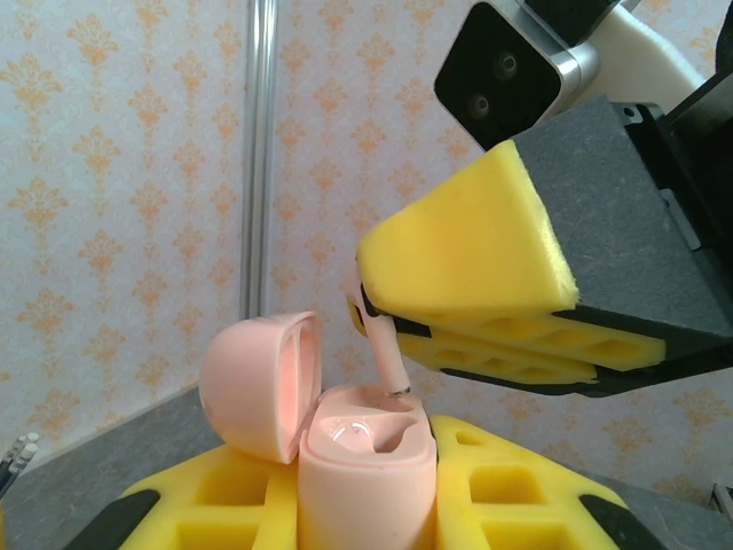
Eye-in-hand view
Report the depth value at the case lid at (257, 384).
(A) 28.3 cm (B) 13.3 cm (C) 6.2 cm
C
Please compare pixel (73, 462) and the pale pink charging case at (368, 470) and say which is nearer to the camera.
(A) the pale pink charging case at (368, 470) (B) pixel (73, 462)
A
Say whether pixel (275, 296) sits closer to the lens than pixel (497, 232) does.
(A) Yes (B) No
B
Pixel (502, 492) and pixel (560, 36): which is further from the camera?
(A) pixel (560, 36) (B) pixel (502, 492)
A
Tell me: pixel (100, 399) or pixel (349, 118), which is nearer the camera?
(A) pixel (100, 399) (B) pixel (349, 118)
A
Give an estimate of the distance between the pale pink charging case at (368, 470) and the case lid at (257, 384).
1.9 cm
